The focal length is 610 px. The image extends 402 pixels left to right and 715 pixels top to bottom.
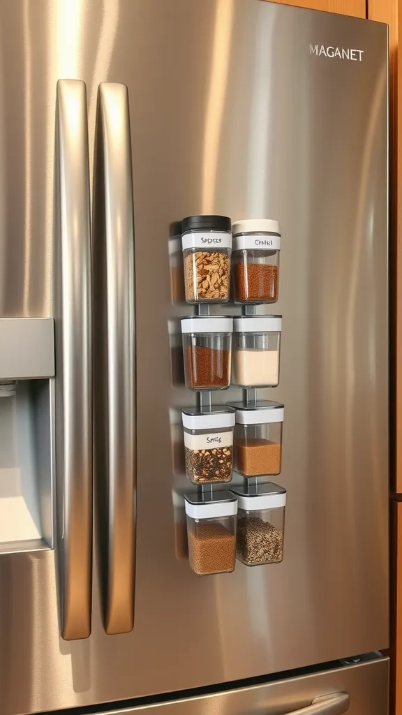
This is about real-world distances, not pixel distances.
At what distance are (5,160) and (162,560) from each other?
20.6 inches

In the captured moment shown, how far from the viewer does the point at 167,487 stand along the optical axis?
31.0 inches

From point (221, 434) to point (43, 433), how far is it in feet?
0.72

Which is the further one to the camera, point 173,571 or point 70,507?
point 173,571

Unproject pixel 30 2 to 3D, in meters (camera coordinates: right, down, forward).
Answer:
(-0.19, -0.40, 0.70)

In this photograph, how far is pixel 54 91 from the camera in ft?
2.32

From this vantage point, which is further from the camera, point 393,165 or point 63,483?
point 393,165

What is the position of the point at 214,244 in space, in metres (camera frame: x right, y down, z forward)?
(0.02, -0.14, 0.74)

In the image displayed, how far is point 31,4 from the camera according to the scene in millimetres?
697

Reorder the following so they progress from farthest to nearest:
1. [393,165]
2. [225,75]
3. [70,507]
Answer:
[393,165] → [225,75] → [70,507]

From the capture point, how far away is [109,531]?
2.27ft

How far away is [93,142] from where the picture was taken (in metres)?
0.72

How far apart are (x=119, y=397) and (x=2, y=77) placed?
38 cm

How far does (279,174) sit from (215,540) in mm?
486

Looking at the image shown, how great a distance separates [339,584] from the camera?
2.95ft

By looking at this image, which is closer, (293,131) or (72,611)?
(72,611)

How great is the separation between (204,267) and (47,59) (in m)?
0.30

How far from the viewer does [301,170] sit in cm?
85

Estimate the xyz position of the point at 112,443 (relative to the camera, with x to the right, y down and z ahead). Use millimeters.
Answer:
(-98, 95, 681)

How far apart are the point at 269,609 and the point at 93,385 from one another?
41 cm

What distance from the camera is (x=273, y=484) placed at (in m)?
0.84

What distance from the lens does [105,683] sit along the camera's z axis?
2.53ft

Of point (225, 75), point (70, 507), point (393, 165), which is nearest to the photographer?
point (70, 507)
